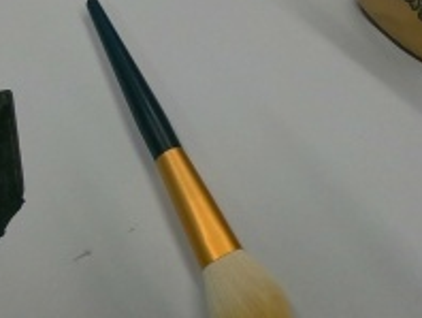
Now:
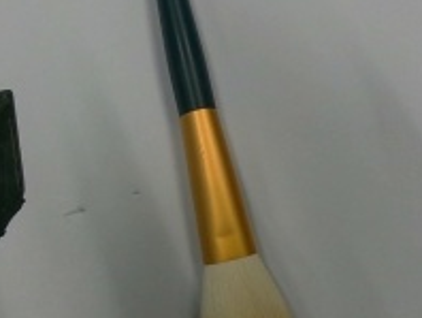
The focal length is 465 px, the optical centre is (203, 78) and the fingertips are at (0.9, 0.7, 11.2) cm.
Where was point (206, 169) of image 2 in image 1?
[185, 192]
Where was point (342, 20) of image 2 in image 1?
[262, 75]
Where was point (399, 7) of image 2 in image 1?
[302, 60]
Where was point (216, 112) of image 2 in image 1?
[183, 150]
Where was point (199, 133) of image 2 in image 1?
[173, 167]
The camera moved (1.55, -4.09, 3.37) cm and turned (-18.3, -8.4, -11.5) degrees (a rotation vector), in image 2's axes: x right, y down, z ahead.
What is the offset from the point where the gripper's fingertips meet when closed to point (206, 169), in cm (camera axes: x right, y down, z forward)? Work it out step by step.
Same point in image 1: (185, 192)
Lens distortion: small
Corrected for the turn = (185, 192) rotated by (18.3, 8.4, 11.5) degrees = (246, 43)
Shift in y = 43 - 169 = -126 px
Pixels from centre = 43 - 78 = -35 px
Depth = (focal length × move down - pixels from centre × move ahead) / shift = (465 × (-4.09) - (-35) × 3.37) / (-126) = (-1901.85 - (-117.95)) / (-126) = -1783.9 / (-126) = 14.2 cm
Right of the camera = (x - centre x) × depth / focal length = (206 - 203) × 14.2 / 465 = 0.1 cm
Down from the camera = (y - centre y) × depth / focal length = (169 - 78) × 14.2 / 465 = 2.8 cm
Offset = (right, down, depth) - fingertips = (0.1, 2.8, 14.2) - (0.9, 0.7, 11.2) = (-0.8, 2.1, 3.0) cm
Between the fingers? no
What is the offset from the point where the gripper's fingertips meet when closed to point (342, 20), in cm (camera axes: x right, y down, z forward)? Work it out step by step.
Same point in image 1: (262, 75)
Lens distortion: small
Corrected for the turn = (262, 75) rotated by (18.3, 8.4, 11.5) degrees = (353, -60)
Shift in y = -60 - 20 = -80 px
Pixels from centre = -60 - 78 = -138 px
Depth = (focal length × move down - pixels from centre × move ahead) / shift = (465 × (-4.09) - (-138) × 3.37) / (-80) = (-1901.85 - (-465.06)) / (-80) = -1436.79 / (-80) = 18.0 cm
Right of the camera = (x - centre x) × depth / focal length = (342 - 203) × 18.0 / 465 = 5.4 cm
Down from the camera = (y - centre y) × depth / focal length = (20 - 78) × 18.0 / 465 = -2.2 cm
Offset = (right, down, depth) - fingertips = (5.4, -2.2, 18.0) - (0.9, 0.7, 11.2) = (4.5, -2.9, 6.8) cm
Between the fingers? no
